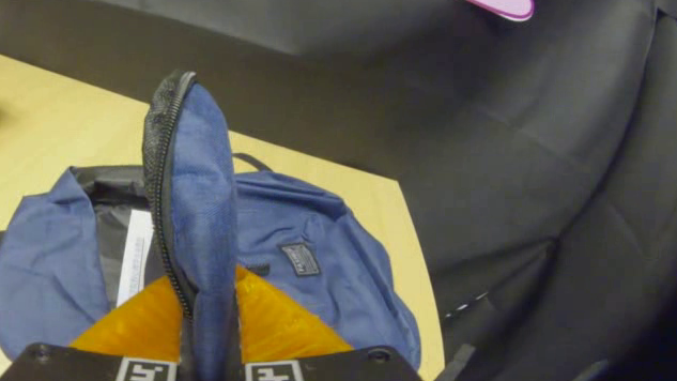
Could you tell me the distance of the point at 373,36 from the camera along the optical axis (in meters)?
0.478

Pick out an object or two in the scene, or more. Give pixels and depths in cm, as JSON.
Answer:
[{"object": "open blue schoolbag", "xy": [321, 262], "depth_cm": 37.1}]

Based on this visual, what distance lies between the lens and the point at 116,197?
1.098ft

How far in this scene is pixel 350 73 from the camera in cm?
51.5

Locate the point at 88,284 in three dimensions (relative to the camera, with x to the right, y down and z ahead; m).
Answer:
(-0.205, 0.103, 0.241)

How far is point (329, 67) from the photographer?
1.670 ft

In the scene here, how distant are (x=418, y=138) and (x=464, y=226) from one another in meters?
0.224

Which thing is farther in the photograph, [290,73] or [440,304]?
[440,304]

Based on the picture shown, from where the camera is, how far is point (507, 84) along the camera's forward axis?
512 mm

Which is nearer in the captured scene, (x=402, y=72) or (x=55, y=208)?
(x=55, y=208)

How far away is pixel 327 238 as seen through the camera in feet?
1.333

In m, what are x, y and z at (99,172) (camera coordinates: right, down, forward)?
(-0.260, -0.017, 0.325)

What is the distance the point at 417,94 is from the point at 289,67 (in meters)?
0.209

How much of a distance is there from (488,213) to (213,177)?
62.8 centimetres

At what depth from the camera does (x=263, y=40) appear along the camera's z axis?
0.476m

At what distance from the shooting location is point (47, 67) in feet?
1.589

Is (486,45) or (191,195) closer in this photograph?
(191,195)

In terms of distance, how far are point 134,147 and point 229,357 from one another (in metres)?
0.467
